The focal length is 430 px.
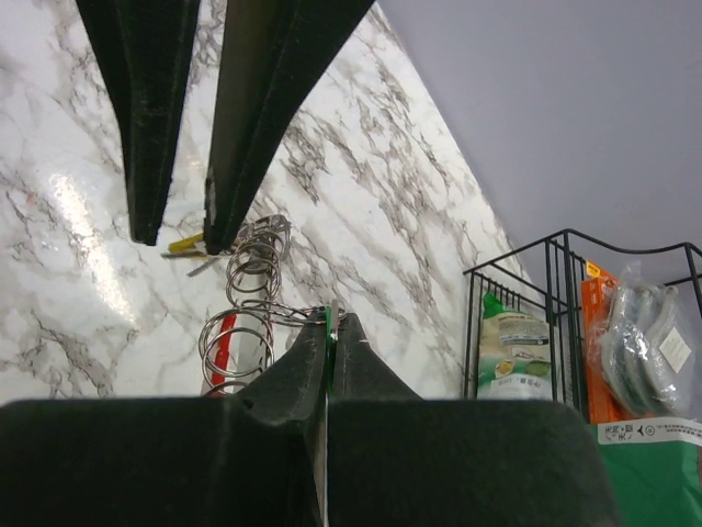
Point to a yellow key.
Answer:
[185,244]

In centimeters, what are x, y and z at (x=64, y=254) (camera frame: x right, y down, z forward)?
(-26.4, -1.1, 38.8)

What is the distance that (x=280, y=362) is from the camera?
0.325 ft

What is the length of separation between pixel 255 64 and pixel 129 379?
0.371 m

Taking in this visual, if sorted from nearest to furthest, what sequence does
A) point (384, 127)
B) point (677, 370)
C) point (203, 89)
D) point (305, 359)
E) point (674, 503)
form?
point (305, 359)
point (674, 503)
point (677, 370)
point (203, 89)
point (384, 127)

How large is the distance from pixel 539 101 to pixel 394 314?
0.386 m

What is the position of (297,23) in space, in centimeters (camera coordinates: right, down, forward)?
(-1.0, -4.3, 7.7)

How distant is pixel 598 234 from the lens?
2.058 feet

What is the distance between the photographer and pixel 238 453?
4.1cm

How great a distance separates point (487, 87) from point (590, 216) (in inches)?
10.18

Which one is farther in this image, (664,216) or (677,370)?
(664,216)

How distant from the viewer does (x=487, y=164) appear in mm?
727

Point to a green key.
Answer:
(327,315)

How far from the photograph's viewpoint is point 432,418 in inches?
1.29

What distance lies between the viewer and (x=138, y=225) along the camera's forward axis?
0.314 ft

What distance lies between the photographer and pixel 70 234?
396mm

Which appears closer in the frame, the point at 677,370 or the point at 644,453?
the point at 644,453

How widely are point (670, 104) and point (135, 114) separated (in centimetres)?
63.7

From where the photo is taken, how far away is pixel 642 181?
565 millimetres
